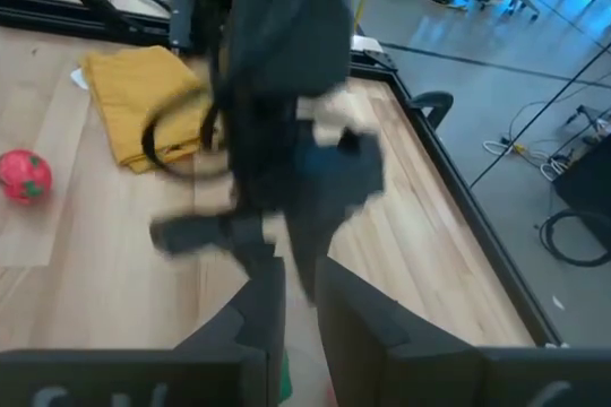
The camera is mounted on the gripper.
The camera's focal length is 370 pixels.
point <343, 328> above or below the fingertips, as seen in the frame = below
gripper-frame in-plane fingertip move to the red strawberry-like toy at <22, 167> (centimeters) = left: 25, down: 3
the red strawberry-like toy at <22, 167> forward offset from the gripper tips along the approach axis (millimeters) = 247
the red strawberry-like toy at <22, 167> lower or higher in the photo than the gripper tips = higher
